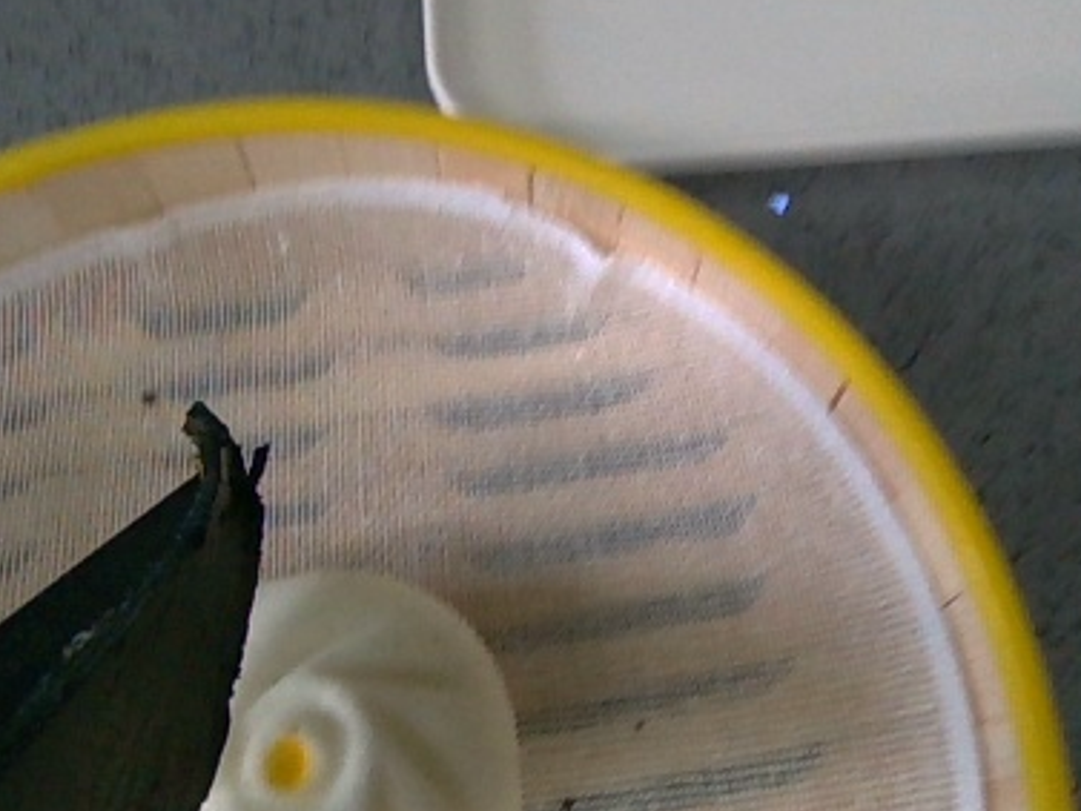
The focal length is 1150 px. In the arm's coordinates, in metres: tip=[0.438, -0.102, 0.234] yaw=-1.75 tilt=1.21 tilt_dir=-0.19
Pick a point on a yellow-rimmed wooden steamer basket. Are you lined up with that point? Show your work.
Yellow-rimmed wooden steamer basket: at (546, 399)
Going straight down, the gripper lands at: (644, 797)
Offset right in the image ≈ -0.018 m
Offset up in the image ≈ 0.066 m
Image right, in the arm's axes = (cos(yaw), sin(yaw)) = (cos(-1.75), sin(-1.75)) = (-0.178, -0.984)
Image up, in the arm's axes = (-sin(yaw), cos(yaw)) = (0.984, -0.178)
Move = offset right · image right + offset up · image up = -0.018 · (-0.178, -0.984) + 0.066 · (0.984, -0.178) = (0.068, 0.006) m
Target = tip + move = (0.438, -0.102) + (0.068, 0.006) = (0.506, -0.096) m
Distance to move = √(0.068² + 0.006²) = 0.068 m
Lined up (within 0.02 m)? 0.068 ≥ 0.02, so no
